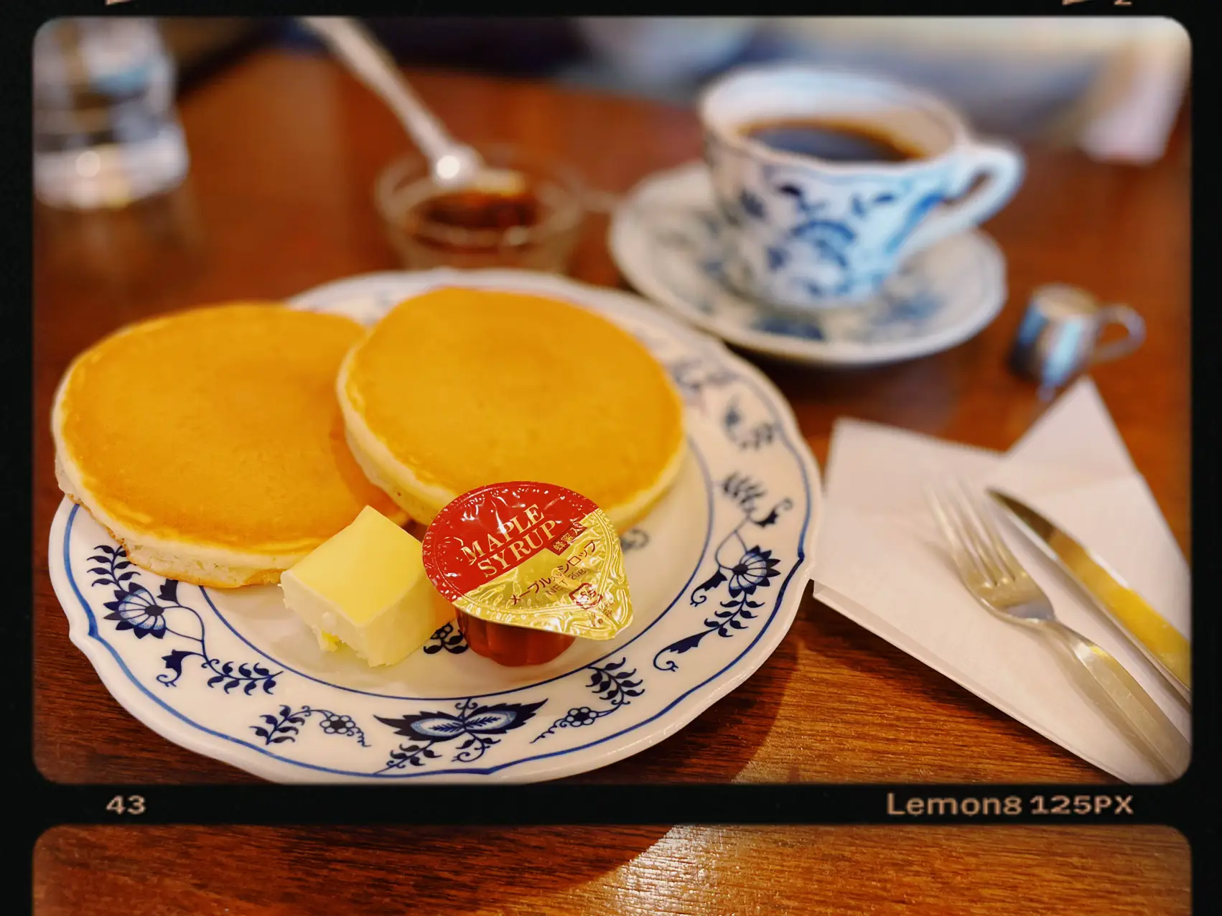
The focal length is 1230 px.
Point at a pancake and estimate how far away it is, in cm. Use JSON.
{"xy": [212, 440], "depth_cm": 35.4}
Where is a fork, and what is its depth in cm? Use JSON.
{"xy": [1039, 613], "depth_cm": 34.7}
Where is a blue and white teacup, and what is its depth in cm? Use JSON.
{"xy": [840, 202], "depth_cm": 43.4}
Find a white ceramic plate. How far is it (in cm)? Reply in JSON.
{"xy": [454, 691], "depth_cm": 32.8}
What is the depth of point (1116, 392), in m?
0.46
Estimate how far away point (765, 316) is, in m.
0.47
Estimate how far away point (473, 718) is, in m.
0.32
